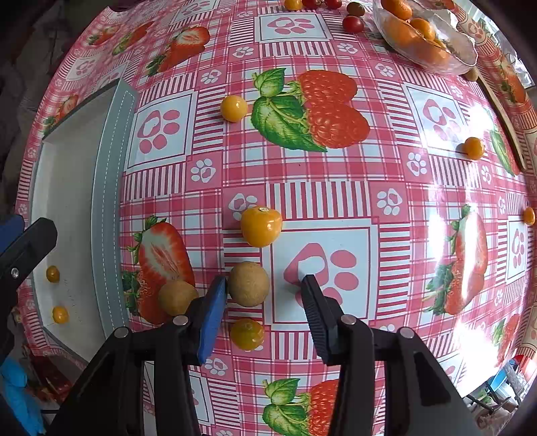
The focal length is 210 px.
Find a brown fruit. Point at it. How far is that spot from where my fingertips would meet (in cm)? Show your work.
Where the fingertips would meet: at (265, 285), depth ≈ 12.9 cm
Brown fruit: at (248, 283), depth ≈ 10.9 cm
Ahead = object depth - fingertip depth = 10.9 - 12.9 = -2.0 cm
Right of the fingertips ≈ -0.9 cm
Down from the fingertips ≈ -0.7 cm
Distance = sqrt(ahead^2 + right^2 + down^2) = sqrt((-2.0)^2 + (-0.9)^2 + (-0.7)^2) = 2.3 cm
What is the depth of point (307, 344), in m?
0.123
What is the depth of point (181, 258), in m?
0.139
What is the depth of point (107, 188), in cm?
13.1
